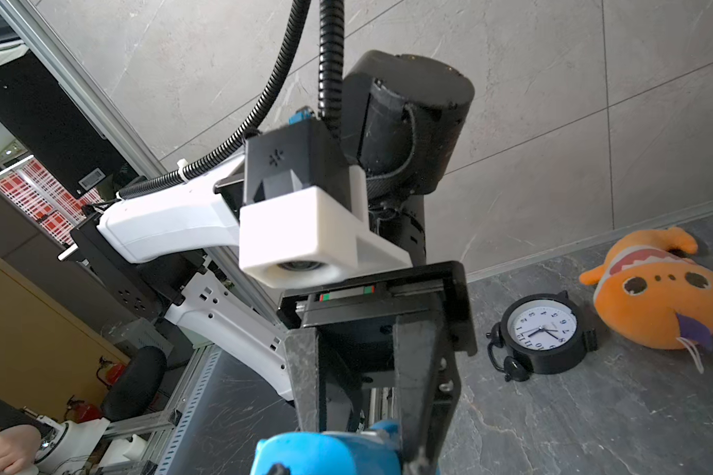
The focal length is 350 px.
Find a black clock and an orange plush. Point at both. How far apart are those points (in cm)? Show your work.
Black clock: pixel (545, 334), depth ≈ 47.5 cm
Orange plush: pixel (662, 300), depth ≈ 37.6 cm
Gap across the image ≈ 8.7 cm
Depth gap = 47.5 − 37.6 = 9.9 cm
Total distance = √(gap across the image² + depth gap²) = √(8.7² + 9.9²) = 13.2 cm
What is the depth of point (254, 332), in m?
0.454
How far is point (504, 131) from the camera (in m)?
0.557
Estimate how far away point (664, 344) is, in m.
0.388
